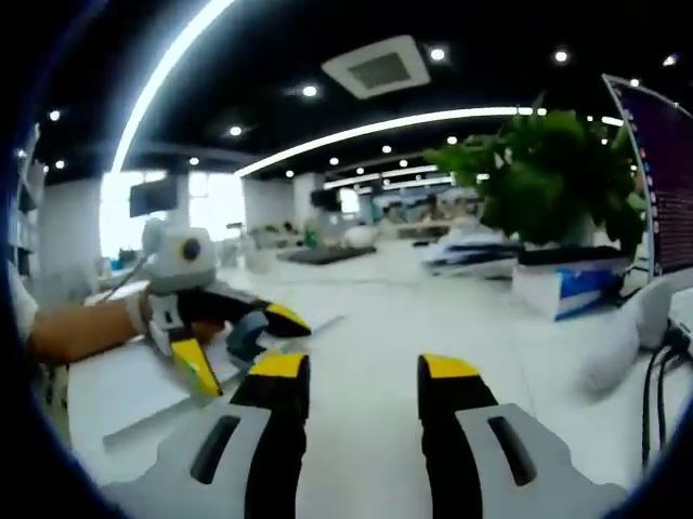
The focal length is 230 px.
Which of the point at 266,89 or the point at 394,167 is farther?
the point at 394,167

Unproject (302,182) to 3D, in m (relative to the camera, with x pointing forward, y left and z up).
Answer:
(5.569, 1.437, 1.805)

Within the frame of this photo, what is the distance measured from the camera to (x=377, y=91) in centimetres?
239.7

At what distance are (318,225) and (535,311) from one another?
1045 mm

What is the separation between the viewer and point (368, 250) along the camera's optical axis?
76.5cm

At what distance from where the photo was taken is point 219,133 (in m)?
3.086

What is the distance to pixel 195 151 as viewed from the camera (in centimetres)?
312.4

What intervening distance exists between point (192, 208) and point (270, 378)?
499.5cm

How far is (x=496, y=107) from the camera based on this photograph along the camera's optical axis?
2750mm

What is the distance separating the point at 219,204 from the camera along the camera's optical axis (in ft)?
14.010

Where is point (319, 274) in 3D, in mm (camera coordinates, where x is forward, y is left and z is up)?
(548, 94, -51)

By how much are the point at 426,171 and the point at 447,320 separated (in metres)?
5.319

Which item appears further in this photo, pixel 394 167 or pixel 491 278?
pixel 394 167

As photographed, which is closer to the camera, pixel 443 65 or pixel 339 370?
pixel 339 370

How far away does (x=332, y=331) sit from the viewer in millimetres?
237

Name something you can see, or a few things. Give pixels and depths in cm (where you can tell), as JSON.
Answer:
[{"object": "punch", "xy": [248, 331], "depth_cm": 13.9}, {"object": "monitor", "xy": [659, 184]}, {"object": "blue-white box", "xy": [569, 287]}, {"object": "white paper sheet", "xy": [125, 399]}, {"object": "plant", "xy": [552, 173]}]

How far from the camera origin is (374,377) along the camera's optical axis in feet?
0.493

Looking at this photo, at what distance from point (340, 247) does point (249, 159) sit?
4.506 meters
